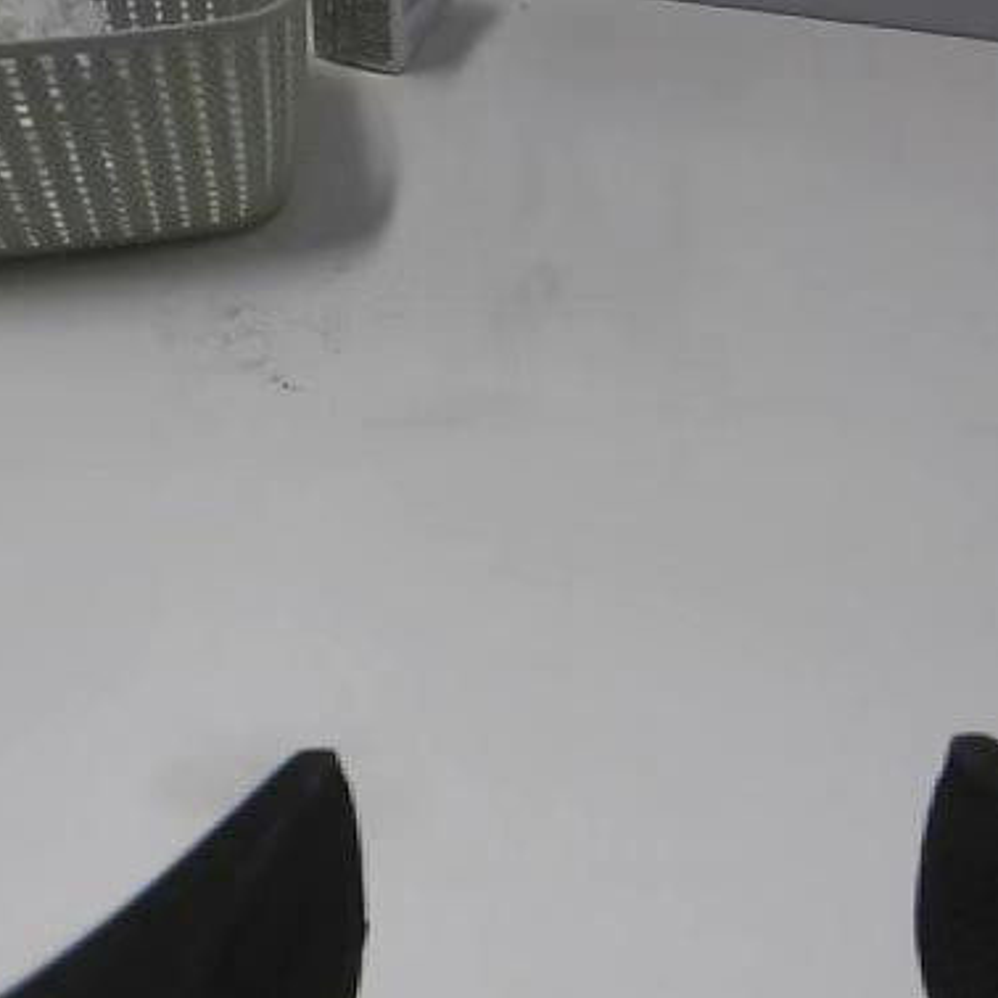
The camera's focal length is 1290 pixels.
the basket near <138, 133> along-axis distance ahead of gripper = 361 millimeters
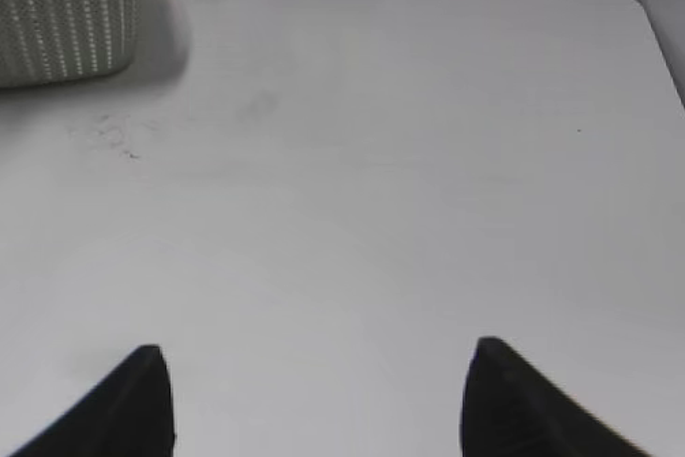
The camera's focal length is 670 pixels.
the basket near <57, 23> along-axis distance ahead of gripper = 359 millimeters
